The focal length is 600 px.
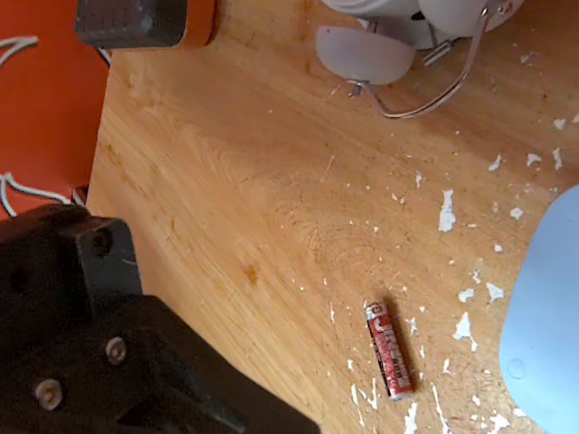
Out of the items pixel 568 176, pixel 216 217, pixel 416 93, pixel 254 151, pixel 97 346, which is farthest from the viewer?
pixel 216 217

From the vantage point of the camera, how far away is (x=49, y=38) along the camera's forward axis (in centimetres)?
67.7

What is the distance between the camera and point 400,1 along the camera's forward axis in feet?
0.884

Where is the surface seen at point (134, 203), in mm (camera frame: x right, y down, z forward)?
(-159, -11, 604)

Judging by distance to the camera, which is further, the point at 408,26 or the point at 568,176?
the point at 408,26

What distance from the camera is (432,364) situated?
303mm

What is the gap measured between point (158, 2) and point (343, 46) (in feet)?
0.711

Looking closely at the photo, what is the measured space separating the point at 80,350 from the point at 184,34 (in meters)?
0.364

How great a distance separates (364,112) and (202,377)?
234mm

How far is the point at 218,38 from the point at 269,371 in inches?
9.67

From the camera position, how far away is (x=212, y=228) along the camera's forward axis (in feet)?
1.569

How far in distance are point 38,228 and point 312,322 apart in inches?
9.69

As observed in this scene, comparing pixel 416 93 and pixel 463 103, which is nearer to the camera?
pixel 463 103

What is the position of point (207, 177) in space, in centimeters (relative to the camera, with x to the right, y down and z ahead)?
(-6.8, -2.9, 48.7)

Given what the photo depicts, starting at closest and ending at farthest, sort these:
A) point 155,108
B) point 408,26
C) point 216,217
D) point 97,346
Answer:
1. point 97,346
2. point 408,26
3. point 216,217
4. point 155,108

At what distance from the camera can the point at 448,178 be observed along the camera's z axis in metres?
0.302

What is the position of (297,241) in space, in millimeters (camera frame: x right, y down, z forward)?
(4, 16, 393)

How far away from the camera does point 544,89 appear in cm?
26.5

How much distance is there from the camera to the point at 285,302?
0.401 metres

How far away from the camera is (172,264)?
1.748ft

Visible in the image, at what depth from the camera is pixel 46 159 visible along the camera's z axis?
2.381ft

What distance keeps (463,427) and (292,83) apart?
22.8 centimetres
